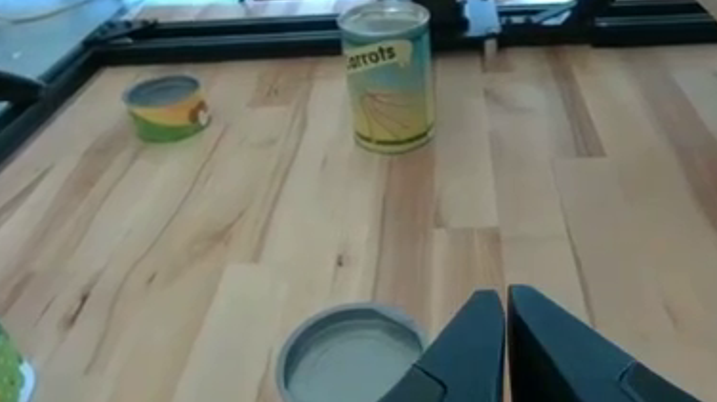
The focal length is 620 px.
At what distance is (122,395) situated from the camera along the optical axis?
0.333m

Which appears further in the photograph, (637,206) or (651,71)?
(651,71)

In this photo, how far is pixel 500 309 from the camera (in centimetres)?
9.3

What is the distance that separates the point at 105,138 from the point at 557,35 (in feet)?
1.440

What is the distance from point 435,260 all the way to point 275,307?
3.93 inches

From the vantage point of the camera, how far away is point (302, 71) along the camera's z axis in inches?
25.01

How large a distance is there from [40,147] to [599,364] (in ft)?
1.887

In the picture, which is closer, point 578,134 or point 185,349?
point 185,349

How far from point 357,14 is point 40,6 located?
12.344 feet

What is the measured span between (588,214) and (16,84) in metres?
0.503

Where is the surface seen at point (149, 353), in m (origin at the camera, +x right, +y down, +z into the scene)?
(-0.112, 0.083, 0.354)

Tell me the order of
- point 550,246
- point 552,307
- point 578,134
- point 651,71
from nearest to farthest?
point 552,307, point 550,246, point 578,134, point 651,71

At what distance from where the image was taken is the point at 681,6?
0.617 metres

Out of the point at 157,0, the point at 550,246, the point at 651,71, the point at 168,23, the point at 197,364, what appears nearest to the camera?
the point at 197,364

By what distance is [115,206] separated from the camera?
0.474 metres

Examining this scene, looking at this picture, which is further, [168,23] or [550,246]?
[168,23]

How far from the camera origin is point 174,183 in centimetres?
49.2

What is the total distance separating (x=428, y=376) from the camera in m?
0.071

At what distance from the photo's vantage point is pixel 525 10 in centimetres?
64.6

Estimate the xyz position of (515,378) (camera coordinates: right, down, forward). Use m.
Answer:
(0.023, 0.026, 0.087)

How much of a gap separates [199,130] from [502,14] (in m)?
0.331

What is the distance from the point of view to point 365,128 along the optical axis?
48.9 cm

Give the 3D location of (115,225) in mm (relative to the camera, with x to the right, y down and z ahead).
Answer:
(-167, 18, 456)
